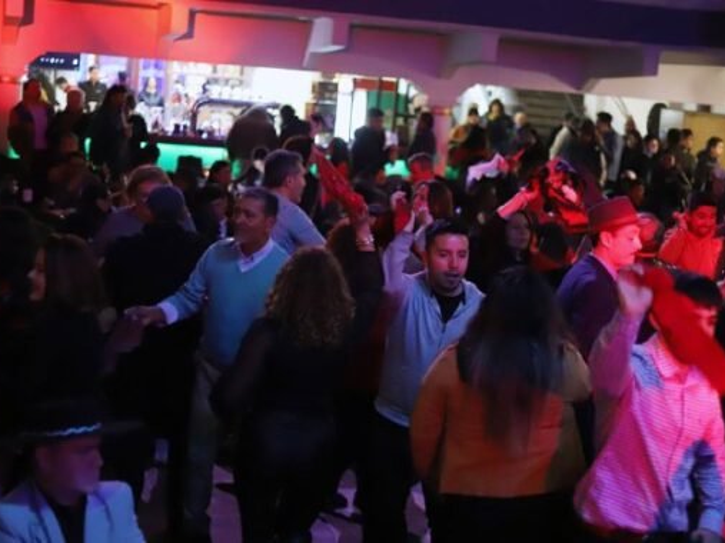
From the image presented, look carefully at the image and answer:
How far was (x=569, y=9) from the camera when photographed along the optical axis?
1694 cm

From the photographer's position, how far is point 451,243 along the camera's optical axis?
5.96 metres

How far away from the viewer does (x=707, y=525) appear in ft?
14.8

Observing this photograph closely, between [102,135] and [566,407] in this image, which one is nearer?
[566,407]

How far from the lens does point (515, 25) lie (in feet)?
55.2

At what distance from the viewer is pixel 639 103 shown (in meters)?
24.6

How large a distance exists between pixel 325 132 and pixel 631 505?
15.7 meters

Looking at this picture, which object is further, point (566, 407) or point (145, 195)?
point (145, 195)

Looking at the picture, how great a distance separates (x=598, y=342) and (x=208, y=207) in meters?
4.60

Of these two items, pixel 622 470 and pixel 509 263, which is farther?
pixel 509 263

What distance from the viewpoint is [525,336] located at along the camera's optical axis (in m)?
4.83

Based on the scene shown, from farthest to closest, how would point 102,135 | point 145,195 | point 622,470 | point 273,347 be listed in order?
point 102,135 > point 145,195 > point 273,347 > point 622,470

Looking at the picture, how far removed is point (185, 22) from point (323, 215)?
280 inches

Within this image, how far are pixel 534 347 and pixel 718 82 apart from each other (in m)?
16.9

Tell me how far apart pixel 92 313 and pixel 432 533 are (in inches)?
63.1

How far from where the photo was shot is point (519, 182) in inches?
506

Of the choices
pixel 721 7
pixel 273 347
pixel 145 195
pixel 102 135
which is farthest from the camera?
pixel 721 7

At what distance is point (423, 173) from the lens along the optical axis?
1177 cm

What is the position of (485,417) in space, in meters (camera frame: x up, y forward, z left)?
(-0.49, 4.83, -0.41)

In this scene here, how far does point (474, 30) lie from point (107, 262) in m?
11.1

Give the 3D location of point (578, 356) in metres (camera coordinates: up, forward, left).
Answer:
(-0.30, 4.98, -0.75)

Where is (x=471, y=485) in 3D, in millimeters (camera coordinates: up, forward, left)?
(-728, 4894, -370)

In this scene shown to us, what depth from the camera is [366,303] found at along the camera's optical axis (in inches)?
255
